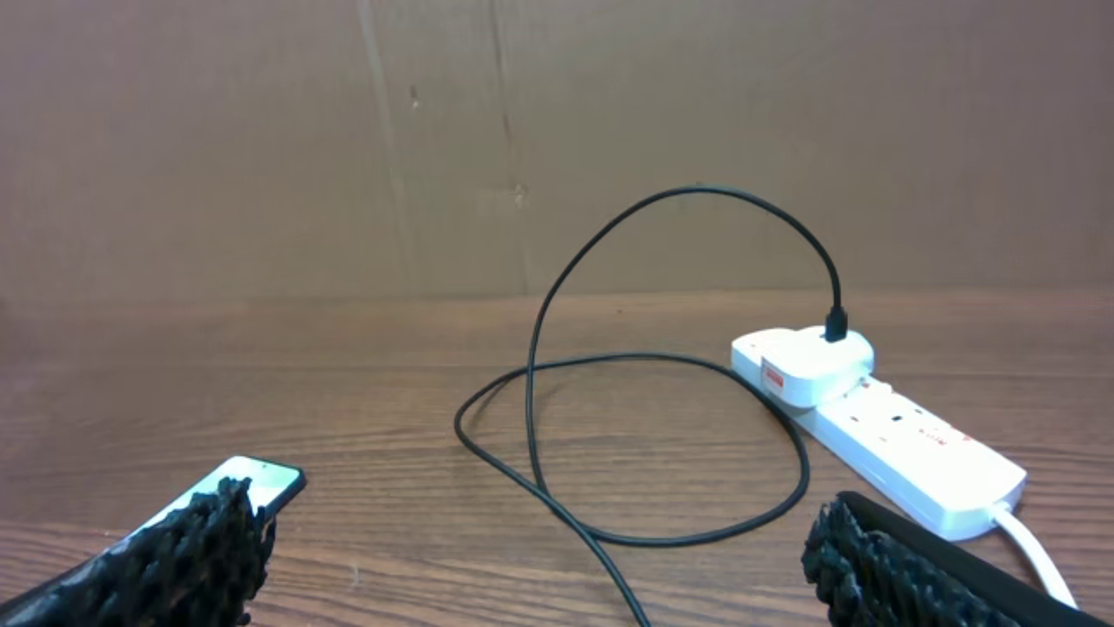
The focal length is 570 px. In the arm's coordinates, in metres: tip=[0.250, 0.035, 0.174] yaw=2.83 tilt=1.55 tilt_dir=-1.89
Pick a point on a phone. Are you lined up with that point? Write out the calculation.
Phone: at (275, 486)
Going straight down, the gripper lands: below the image
Error right in the image ≈ -0.210 m
Error up in the image ≈ 0.224 m
Image right, in the arm's axes = (cos(yaw), sin(yaw)) = (cos(2.83), sin(2.83)) = (-0.952, 0.307)
Image up, in the arm's axes = (-sin(yaw), cos(yaw)) = (-0.307, -0.952)
Move = error right × image right + error up × image up = -0.210 × (-0.952, 0.307) + 0.224 × (-0.307, -0.952) = (0.131, -0.278) m
Target = tip + move = (0.250, 0.035) + (0.131, -0.278) = (0.381, -0.243) m
Distance to move = √(0.131² + (-0.278)²) = 0.307 m
Lined up (within 0.02 m)? 0.307 ≥ 0.02, so no
